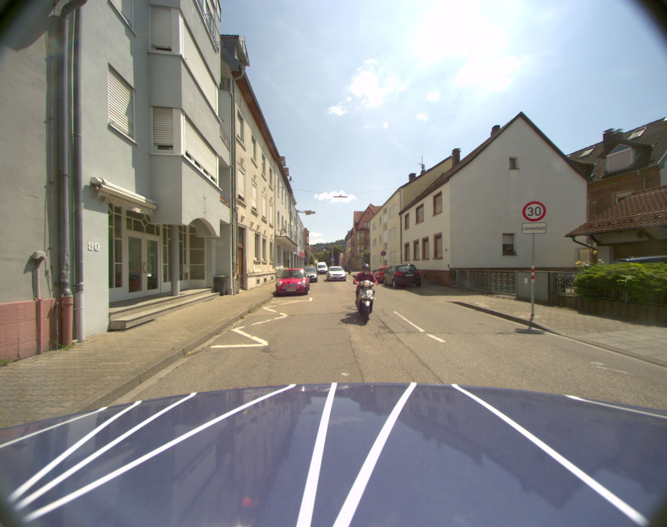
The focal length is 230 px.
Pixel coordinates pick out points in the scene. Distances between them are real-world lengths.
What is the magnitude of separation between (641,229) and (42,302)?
1929 centimetres

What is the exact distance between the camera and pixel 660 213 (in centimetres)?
1023

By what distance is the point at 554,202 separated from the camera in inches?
613

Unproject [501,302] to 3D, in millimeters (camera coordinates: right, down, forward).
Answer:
(6497, 1421, 9117)

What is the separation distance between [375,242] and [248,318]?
33.3 metres

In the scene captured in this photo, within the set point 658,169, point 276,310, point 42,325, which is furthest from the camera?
point 658,169

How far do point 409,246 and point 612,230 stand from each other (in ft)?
43.2

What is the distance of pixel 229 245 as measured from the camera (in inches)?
443

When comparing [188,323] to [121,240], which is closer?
[188,323]

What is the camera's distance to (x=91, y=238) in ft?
15.4

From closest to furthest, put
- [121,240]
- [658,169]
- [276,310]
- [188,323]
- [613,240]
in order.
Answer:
[188,323], [121,240], [276,310], [613,240], [658,169]

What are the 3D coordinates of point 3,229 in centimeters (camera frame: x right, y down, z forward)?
(-491, -54, 347)

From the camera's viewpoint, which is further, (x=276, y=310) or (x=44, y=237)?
(x=276, y=310)

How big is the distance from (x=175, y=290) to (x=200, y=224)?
9.09ft

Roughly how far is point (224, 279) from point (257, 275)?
4228 millimetres

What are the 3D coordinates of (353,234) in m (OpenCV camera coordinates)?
(5.58, -9.73, 71.66)

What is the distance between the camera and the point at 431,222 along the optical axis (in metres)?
17.4

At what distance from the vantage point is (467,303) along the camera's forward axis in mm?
9864

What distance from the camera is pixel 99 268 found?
487 centimetres

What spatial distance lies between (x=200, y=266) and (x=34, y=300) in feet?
25.0

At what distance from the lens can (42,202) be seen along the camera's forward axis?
3.89m

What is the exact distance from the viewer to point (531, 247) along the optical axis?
15.5m
